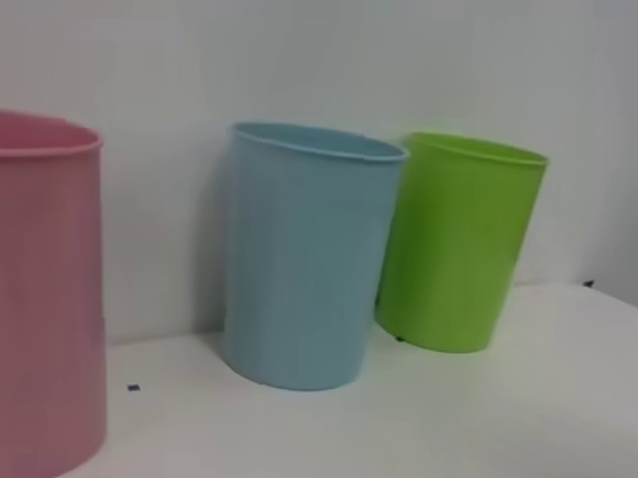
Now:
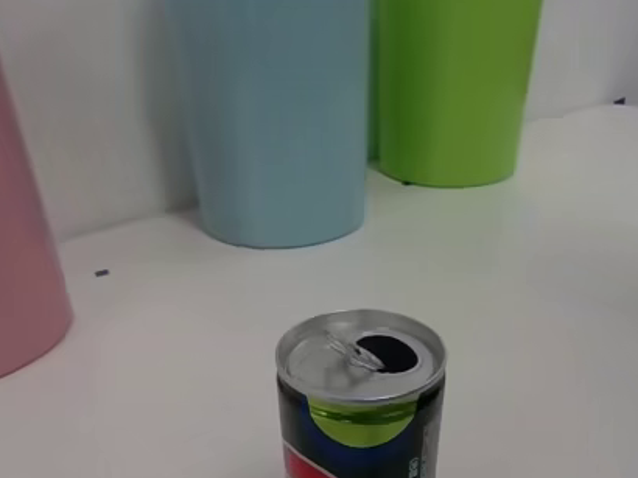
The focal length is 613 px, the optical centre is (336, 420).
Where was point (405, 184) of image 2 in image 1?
[398, 340]
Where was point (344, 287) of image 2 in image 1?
[338, 437]
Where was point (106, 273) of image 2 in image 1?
[137, 388]
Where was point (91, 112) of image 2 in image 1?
[148, 250]
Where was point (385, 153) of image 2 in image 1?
[384, 306]
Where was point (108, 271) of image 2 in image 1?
[139, 387]
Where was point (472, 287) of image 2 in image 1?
[443, 455]
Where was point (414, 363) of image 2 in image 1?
out of view
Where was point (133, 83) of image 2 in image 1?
[187, 232]
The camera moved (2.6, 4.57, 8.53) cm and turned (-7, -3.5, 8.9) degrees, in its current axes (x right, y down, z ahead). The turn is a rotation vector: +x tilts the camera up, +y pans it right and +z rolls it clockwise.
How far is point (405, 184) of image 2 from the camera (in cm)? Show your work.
In image 1: (398, 340)
Lens distortion: small
Without the rotation = (398, 340) rotated by (7, 3.5, -8.9) degrees = (418, 250)
Shift in y = 250 - 184 = 66 px
Pixels from centre = 250 - 420 = -170 px
Depth = (focal length * move down - pixels from centre * move ahead) / shift = (613 * 4.57 - (-170) * 8.53) / 66 = (2801.41 - (-1450.1)) / 66 = 4251.51 / 66 = 64.4 cm
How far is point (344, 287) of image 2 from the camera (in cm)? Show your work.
In image 1: (338, 437)
Lens distortion: small
Without the rotation = (338, 437) rotated by (7, 3.5, -8.9) degrees = (372, 359)
Shift in y = 359 - 287 = 72 px
Pixels from centre = 359 - 420 = -61 px
Depth = (focal length * move down - pixels from centre * move ahead) / shift = (613 * 4.57 - (-61) * 8.53) / 72 = (2801.41 - (-520.33)) / 72 = 3321.74 / 72 = 46.1 cm
